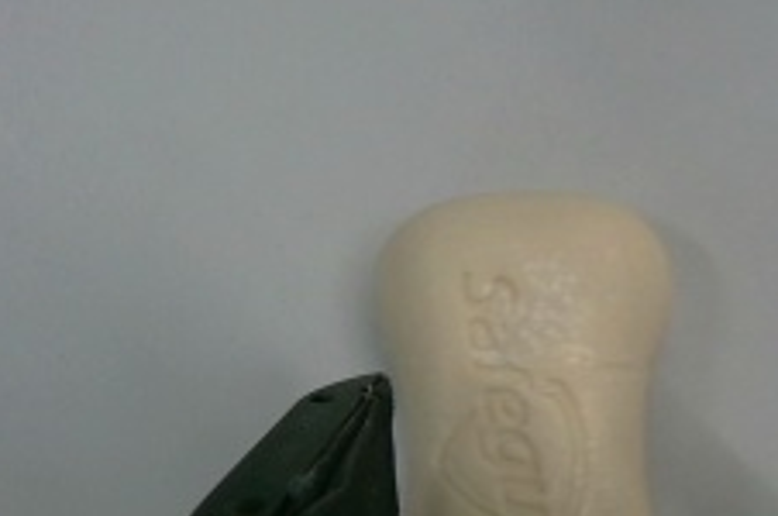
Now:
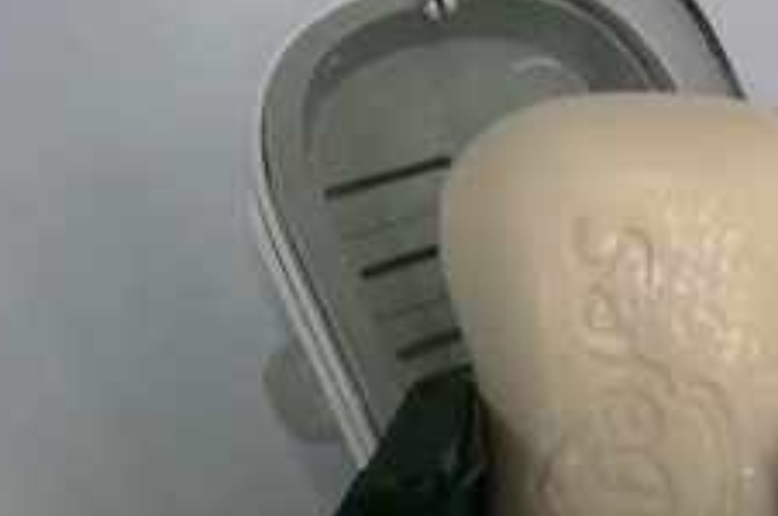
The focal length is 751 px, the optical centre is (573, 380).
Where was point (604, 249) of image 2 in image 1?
moved
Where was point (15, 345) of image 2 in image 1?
out of view
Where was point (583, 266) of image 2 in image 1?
moved
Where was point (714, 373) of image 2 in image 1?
moved
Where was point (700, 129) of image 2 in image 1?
moved
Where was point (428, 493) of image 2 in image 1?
on the gripper
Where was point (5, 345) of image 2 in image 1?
out of view
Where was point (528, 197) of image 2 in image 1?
moved
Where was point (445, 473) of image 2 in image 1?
on the gripper
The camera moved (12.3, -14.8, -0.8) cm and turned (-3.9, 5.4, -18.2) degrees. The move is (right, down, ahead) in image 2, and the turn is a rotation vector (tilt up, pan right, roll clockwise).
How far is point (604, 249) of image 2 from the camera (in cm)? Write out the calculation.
Same point in image 1: it moved, so can't triangulate
Depth by eye ≈ 7.0 cm
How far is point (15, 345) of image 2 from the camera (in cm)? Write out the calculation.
Same point in image 1: out of view, so can't triangulate
Depth by eye ≈ 16.4 cm
